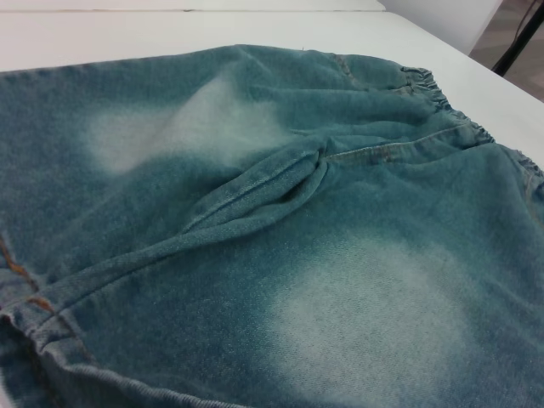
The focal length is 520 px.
Tell me which of the spot at (260, 98) and the spot at (506, 286) sits nearer to the lens. Answer in JSON.
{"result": "spot at (506, 286)"}

How far off is the spot at (230, 263) from whoever took this picture? Give it in centimeters. Answer in JSON.
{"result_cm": 27.7}

Range to the spot at (486, 185)? Give it in centimeters. Answer in JSON.
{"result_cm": 42.6}

So how far away from us is the spot at (208, 156) in this picture? Give it in centimeters. Answer in JSON.
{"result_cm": 31.6}

